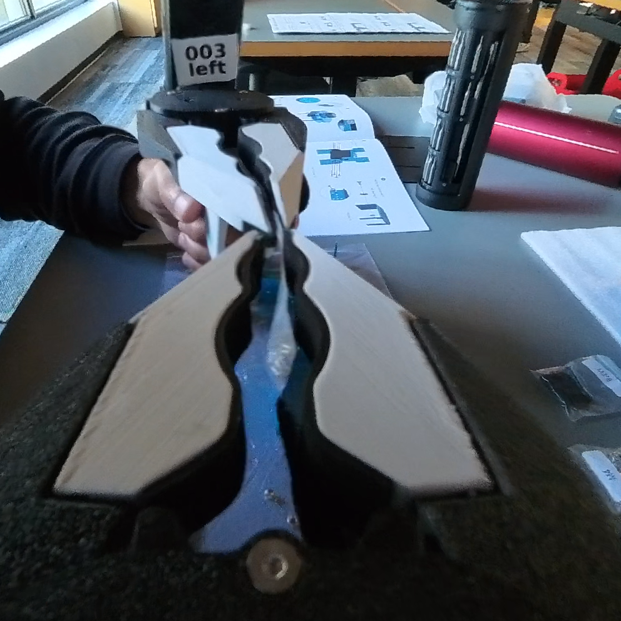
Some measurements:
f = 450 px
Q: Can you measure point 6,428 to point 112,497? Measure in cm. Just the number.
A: 24.7
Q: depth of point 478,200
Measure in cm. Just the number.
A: 47.3
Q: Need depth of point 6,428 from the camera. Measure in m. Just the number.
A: 0.255
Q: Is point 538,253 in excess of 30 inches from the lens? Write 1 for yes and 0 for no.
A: 0
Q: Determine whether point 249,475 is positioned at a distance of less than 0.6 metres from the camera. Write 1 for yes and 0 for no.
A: 1
